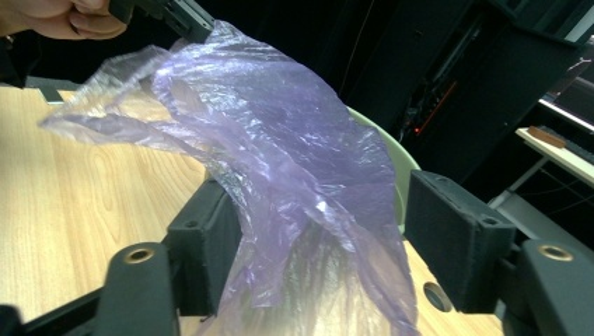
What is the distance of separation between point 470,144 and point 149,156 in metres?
1.704

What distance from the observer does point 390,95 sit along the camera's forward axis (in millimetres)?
1633

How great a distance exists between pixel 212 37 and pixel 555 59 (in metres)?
1.727

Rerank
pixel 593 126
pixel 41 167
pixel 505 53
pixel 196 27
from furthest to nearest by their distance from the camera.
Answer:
pixel 505 53
pixel 593 126
pixel 41 167
pixel 196 27

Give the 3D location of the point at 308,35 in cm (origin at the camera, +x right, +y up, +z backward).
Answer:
(6.5, 67.9, -155.6)

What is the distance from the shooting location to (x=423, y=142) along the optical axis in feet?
6.783

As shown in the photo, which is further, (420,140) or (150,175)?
(420,140)

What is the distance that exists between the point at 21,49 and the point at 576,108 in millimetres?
2000

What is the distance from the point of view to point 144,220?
0.367 meters

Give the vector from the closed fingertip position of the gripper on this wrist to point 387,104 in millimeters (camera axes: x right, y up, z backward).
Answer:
(487, 354, -1544)

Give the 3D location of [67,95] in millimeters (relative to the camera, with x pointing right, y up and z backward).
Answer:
(-367, 116, -486)

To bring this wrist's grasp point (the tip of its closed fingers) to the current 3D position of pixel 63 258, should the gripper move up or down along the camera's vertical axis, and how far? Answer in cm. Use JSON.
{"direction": "down", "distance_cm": 8.3}

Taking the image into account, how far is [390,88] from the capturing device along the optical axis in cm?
162.0

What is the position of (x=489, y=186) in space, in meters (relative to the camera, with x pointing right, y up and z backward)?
(1.155, -0.113, -1.808)

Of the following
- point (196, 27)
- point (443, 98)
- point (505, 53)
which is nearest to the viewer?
point (196, 27)

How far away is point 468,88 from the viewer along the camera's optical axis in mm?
1805

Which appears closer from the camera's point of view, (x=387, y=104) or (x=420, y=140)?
(x=387, y=104)

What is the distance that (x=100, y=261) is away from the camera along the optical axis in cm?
31.0

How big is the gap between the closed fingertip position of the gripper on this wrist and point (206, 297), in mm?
57

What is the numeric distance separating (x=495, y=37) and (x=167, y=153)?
1987 millimetres

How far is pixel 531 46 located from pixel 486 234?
1932 mm

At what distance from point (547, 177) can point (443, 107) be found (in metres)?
0.690

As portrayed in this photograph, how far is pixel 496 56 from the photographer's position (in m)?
1.683

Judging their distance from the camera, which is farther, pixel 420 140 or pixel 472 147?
pixel 420 140

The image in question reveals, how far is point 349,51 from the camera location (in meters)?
1.587

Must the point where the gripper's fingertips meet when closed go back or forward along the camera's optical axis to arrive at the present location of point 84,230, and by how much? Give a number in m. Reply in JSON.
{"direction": "forward", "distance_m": 0.217}

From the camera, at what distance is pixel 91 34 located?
0.915 ft
